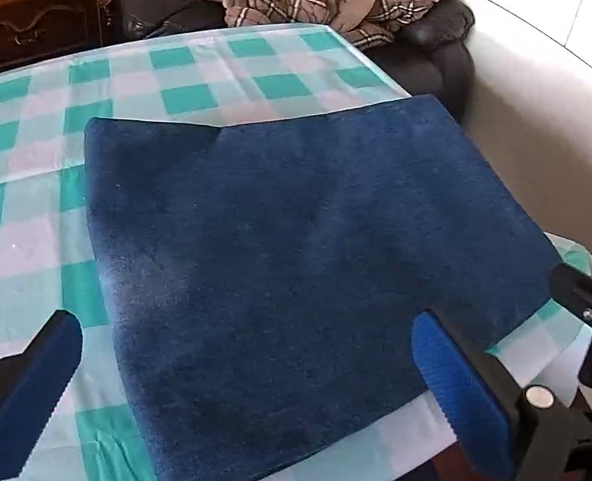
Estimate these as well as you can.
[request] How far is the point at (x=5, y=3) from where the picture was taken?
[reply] The point at (x=5, y=3) sits about 74.0 cm away.
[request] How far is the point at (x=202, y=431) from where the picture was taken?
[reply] The depth is 19.0 cm.
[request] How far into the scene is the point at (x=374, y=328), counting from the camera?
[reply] I'd estimate 24.5 cm.
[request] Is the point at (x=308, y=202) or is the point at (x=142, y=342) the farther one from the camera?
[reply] The farther one is the point at (x=308, y=202).
